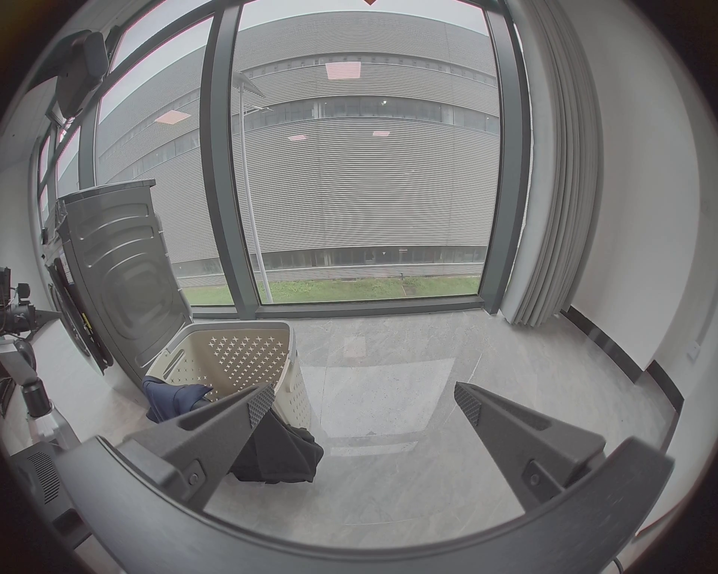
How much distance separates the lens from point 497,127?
722 mm

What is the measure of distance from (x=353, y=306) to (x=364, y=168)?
2.397 feet

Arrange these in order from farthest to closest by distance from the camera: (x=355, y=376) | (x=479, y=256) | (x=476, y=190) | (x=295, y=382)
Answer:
(x=479, y=256) → (x=476, y=190) → (x=355, y=376) → (x=295, y=382)

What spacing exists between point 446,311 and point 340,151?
3.426 ft

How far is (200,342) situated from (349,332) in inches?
26.36

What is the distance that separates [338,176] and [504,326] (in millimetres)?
1200

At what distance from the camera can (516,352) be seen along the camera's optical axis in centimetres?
76.3

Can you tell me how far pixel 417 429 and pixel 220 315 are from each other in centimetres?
123.3

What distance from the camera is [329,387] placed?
688mm

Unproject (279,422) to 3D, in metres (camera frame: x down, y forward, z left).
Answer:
(0.246, 0.294, 0.144)

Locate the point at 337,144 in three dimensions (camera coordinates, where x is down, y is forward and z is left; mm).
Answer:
(-658, 778, 103)

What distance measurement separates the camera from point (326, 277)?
108.6 centimetres

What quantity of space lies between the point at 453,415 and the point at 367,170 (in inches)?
42.27

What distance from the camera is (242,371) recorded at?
0.57 meters

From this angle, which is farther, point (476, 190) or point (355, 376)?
point (476, 190)

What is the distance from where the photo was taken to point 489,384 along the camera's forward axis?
638mm

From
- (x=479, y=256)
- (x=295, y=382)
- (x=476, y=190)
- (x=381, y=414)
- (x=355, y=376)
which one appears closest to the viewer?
(x=295, y=382)

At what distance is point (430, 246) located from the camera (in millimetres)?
1028

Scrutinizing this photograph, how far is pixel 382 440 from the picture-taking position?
0.50m

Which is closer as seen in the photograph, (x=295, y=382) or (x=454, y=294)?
(x=295, y=382)

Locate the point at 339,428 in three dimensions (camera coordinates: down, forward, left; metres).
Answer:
(0.457, 0.541, 0.065)

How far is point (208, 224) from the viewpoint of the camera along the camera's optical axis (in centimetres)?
87.7

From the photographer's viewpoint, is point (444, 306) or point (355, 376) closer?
point (355, 376)
